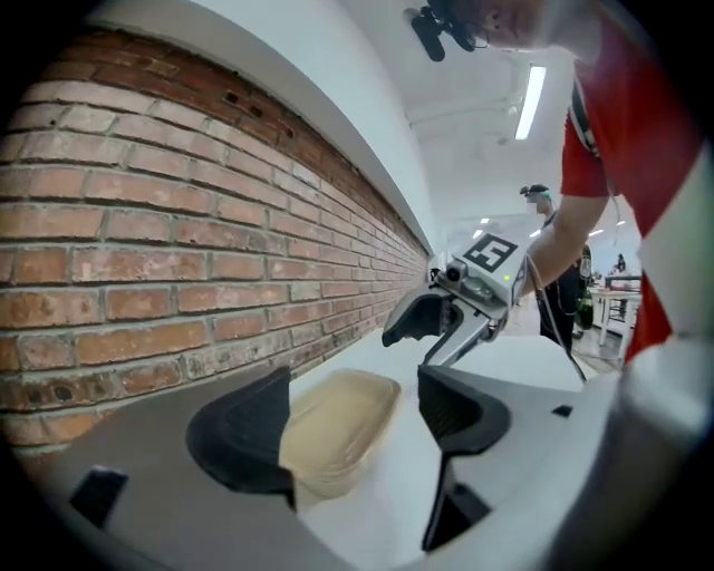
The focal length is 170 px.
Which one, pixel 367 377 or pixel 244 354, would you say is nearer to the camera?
pixel 367 377

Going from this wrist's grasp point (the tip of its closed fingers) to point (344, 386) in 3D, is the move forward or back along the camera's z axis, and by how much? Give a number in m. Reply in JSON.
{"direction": "forward", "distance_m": 0.117}

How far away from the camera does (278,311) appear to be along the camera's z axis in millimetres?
386

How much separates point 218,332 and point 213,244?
0.17 meters

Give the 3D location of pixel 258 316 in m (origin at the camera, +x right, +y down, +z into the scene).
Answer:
(-0.220, 0.068, 0.338)

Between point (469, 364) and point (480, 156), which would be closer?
point (469, 364)

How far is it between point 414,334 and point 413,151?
7.057ft

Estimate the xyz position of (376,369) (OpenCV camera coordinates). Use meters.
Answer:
(0.042, 0.191, 0.357)

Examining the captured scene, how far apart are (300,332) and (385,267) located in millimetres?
712

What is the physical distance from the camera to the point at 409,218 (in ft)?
4.13

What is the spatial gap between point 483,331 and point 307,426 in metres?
0.24

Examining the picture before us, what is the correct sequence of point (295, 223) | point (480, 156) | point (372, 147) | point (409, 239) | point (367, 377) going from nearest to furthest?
point (367, 377)
point (295, 223)
point (372, 147)
point (409, 239)
point (480, 156)

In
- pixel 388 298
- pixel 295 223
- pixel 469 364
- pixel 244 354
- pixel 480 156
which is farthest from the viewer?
pixel 480 156

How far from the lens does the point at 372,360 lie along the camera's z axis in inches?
15.80

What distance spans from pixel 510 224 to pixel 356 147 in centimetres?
413.8

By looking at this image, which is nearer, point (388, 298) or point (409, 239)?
point (388, 298)

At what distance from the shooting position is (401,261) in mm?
1358

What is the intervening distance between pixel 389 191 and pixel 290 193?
0.64 m

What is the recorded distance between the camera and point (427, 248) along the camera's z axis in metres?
2.44

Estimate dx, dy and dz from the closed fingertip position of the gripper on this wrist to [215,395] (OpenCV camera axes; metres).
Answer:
(-0.060, -0.013, -0.065)

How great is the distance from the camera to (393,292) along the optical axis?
1160mm

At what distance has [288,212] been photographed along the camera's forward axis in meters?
0.41

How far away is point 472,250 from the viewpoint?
19.3cm

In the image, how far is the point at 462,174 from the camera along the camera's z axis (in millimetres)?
2804

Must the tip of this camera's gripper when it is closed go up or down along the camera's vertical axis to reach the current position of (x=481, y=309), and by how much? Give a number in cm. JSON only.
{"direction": "up", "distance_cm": 2.6}

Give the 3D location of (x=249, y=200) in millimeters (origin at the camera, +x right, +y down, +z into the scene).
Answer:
(-240, -189, 312)

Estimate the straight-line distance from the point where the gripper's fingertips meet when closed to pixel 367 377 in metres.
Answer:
0.15
